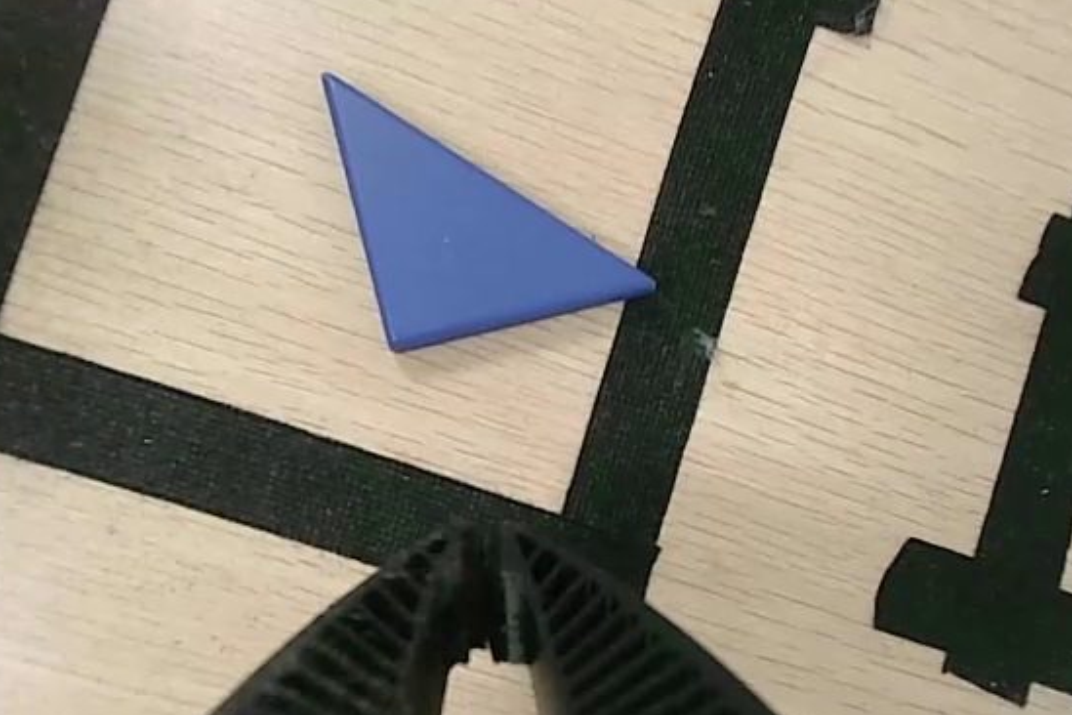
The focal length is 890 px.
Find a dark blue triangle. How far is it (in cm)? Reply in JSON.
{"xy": [457, 239], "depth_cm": 15.0}
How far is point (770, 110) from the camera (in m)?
0.167
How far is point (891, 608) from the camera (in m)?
0.168
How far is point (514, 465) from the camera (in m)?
0.159
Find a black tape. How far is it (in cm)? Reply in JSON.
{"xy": [694, 272], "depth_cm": 16.4}
